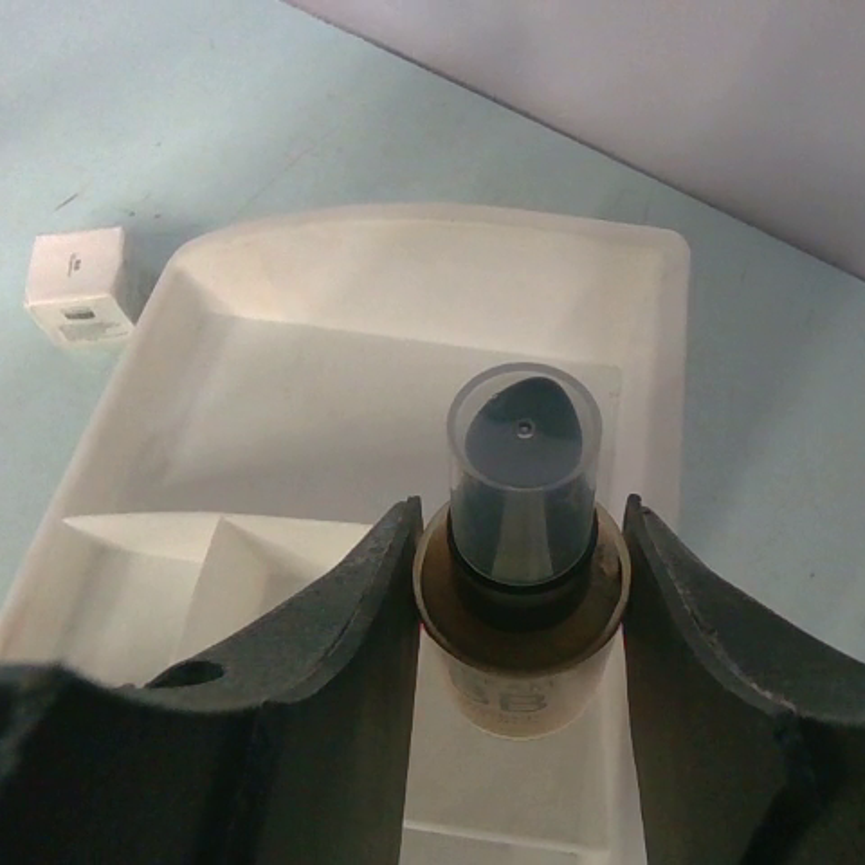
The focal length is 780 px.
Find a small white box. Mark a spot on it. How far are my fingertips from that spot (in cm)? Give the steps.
Where the fingertips would meet: pixel (524, 521), depth ≈ 14.9 cm
Small white box: pixel (83, 301), depth ≈ 47.0 cm
Ahead = object depth - fingertip depth = 47.0 - 14.9 = 32.1 cm
Right of the fingertips ≈ -27.2 cm
Down from the fingertips ≈ -9.7 cm
Total distance = √(ahead² + right² + down²) = √(32.1² + (-27.2)² + (-9.7)²) = 43.2 cm
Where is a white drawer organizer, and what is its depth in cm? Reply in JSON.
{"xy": [327, 316], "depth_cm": 27.1}
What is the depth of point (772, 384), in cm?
51.7
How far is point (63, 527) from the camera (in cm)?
21.8
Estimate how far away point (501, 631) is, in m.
0.115
